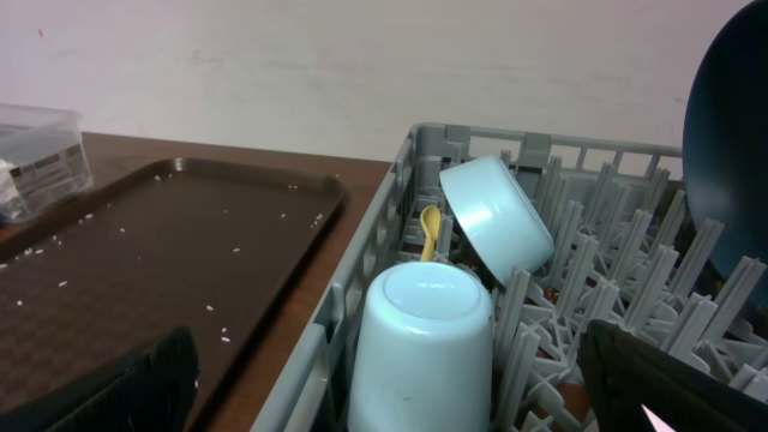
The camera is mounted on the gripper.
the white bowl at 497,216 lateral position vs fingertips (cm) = 8 to the right
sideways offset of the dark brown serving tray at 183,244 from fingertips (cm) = 21 to the left
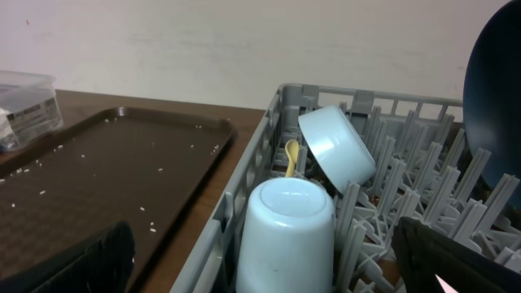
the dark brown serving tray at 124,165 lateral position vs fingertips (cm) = 21 to the left
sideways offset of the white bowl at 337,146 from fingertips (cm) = 8 to the right
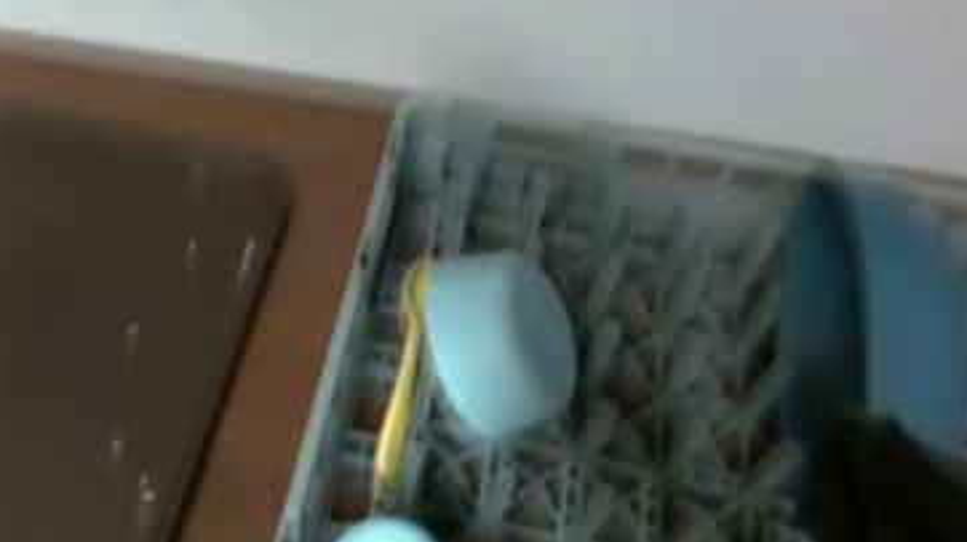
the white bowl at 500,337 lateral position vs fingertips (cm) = 7 to the right
